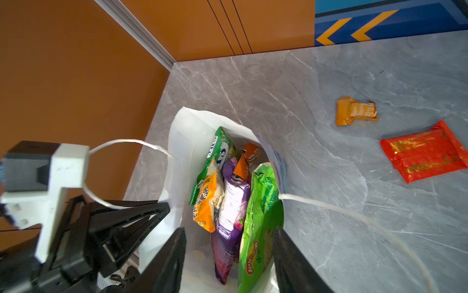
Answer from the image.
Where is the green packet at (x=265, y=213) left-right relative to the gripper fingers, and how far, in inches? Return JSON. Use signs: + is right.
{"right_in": 2.0}
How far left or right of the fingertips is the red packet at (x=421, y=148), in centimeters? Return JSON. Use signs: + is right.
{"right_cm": 35.9}
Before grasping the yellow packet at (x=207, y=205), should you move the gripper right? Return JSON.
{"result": false}
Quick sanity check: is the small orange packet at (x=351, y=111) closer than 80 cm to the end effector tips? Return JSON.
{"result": true}
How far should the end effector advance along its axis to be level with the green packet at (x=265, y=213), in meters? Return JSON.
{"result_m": 0.092}
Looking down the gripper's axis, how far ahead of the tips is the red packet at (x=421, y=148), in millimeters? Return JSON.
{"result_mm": 199}
